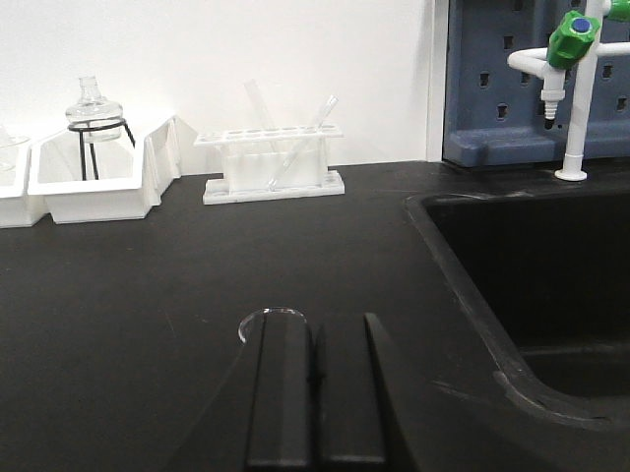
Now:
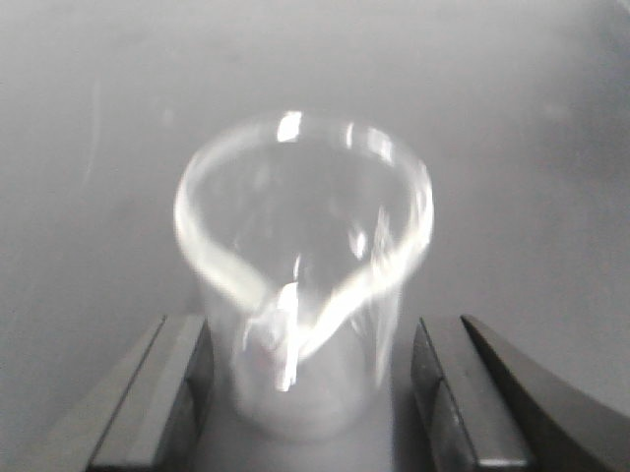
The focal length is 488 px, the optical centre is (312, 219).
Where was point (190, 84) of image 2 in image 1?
[210, 303]
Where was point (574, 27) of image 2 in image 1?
[391, 246]
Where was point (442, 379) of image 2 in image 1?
[320, 374]
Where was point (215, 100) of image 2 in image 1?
[224, 308]
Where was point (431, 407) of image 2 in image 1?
on the gripper
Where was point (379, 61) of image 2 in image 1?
[299, 278]
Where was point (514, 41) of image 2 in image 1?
[362, 258]
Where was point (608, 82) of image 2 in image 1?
[404, 272]
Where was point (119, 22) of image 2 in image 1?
[164, 277]
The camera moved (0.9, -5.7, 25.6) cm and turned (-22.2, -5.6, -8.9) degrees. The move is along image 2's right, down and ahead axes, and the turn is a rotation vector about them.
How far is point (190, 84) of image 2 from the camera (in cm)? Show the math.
Match in image 1: (210, 303)
Lens distortion: small
Without the rotation = (210, 303) rotated by (22.2, 5.6, 8.9) degrees = (261, 99)
Parallax in x = 261 - 190 = 71 px
Pixels from centre = 261 - 312 = -51 px
Depth = (focal length × move right - pixels from centre × move ahead) / parallax = (488 × 0.9 - (-51) × 25.6) / 71 = (439.2 - (-1305.6)) / 71 = 1744.8 / 71 = 24.6 cm
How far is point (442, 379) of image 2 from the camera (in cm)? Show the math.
Match in image 1: (320, 374)
Lens distortion: small
Without the rotation = (320, 374) rotated by (22.2, 5.6, 8.9) degrees = (358, 184)
Parallax in y = 184 - 379 = -195 px
Pixels from centre = 184 - 219 = -35 px
Depth = (focal length × move down - pixels from centre × move ahead) / parallax = (488 × (-5.7) - (-35) × 25.6) / (-195) = (-2781.6 - (-896)) / (-195) = -1885.6 / (-195) = 9.7 cm
